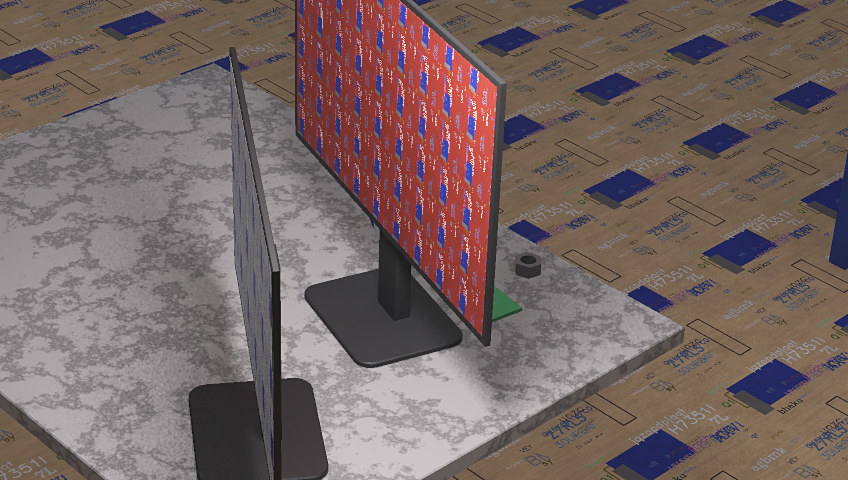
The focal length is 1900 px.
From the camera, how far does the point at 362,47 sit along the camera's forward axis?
2613 millimetres

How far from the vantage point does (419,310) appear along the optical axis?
2.776m

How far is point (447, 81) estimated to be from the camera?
2391mm

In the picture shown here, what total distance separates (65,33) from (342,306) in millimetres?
2604

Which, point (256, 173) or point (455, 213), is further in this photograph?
point (455, 213)

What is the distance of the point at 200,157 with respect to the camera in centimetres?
315.7

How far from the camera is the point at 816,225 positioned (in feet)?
14.515

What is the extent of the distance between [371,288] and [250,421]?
1.195 ft

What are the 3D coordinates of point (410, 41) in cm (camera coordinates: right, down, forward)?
(-1.8, -25.8, 246.6)

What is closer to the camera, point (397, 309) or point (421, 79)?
point (421, 79)

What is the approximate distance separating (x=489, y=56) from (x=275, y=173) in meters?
2.075

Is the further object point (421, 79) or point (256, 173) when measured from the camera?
point (421, 79)

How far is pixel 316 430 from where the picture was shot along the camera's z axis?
2.527 m

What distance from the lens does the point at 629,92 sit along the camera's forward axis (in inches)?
195.45

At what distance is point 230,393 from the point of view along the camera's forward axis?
2.590m

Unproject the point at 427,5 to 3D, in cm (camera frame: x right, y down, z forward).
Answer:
(1.0, -66.4, 537.8)

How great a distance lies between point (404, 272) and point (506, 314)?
0.176 metres
